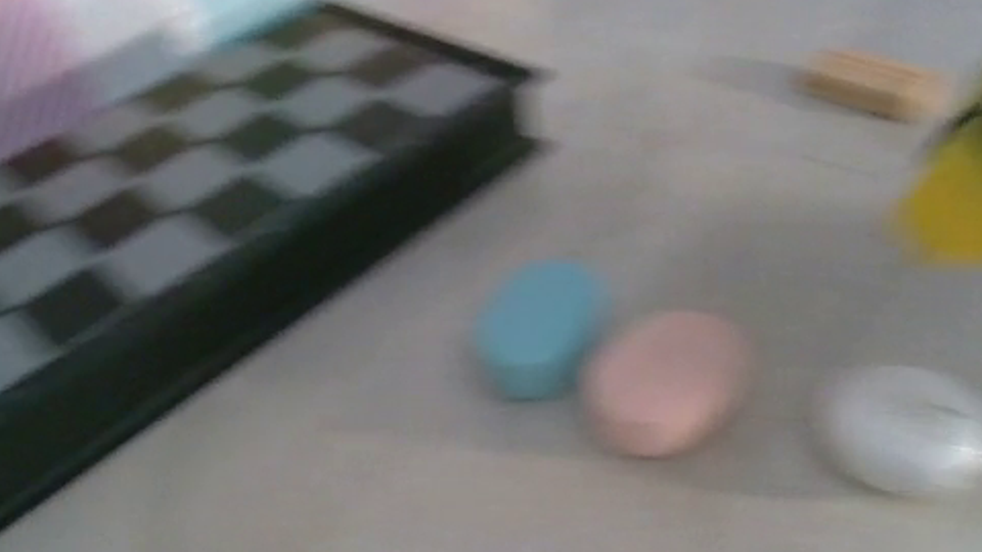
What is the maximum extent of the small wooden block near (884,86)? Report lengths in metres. 0.071 m
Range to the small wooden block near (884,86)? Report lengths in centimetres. 39.6 cm
